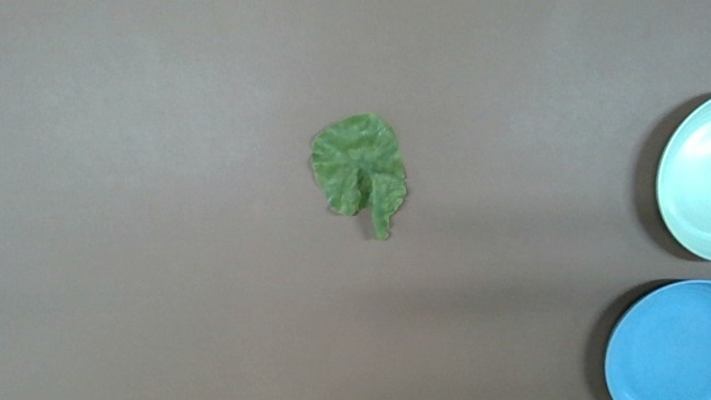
To reach the plate at (677, 346), the leaf would have to move horizontally in the image, toward the right.
In image terms, the vertical direction the plate at (677, 346) must move to reach the leaf is up.
